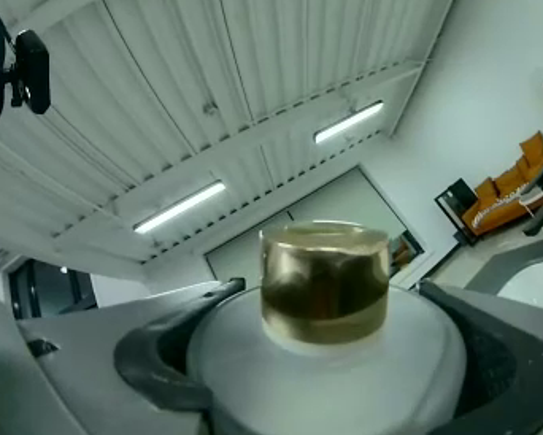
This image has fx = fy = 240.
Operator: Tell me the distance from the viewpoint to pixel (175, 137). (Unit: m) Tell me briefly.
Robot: The z-distance from the camera to pixel (175, 137) is 2.40 m.
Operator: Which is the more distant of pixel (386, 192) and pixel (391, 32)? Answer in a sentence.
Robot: In terms of distance to the camera, between pixel (386, 192) and pixel (391, 32) the larger belongs to pixel (386, 192).
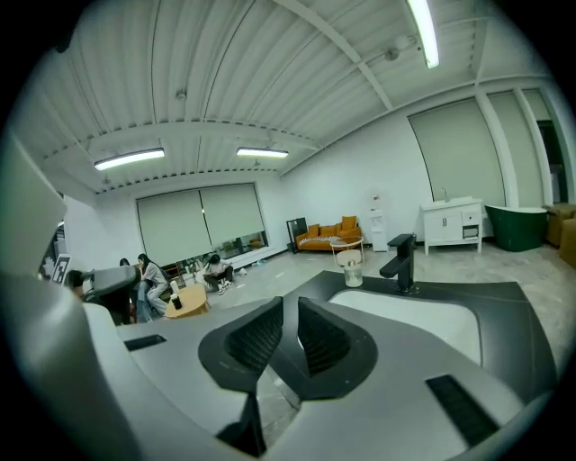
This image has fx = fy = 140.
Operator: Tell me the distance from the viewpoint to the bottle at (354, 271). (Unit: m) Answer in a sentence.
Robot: The z-distance from the camera to the bottle at (354, 271) is 0.50 m.
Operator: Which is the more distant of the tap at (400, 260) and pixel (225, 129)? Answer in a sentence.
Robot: In terms of distance to the camera, between the tap at (400, 260) and pixel (225, 129) the larger belongs to pixel (225, 129).
